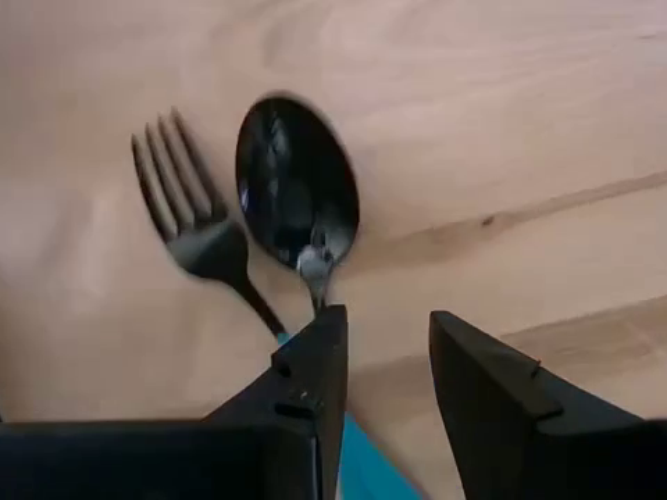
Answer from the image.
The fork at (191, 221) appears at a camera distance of 14.8 cm.
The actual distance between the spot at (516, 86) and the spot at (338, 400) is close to 12.7 cm.
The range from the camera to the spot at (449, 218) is 16.4 cm.
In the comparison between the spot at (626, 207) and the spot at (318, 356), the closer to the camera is the spot at (318, 356).
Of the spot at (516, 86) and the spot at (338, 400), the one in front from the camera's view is the spot at (338, 400).
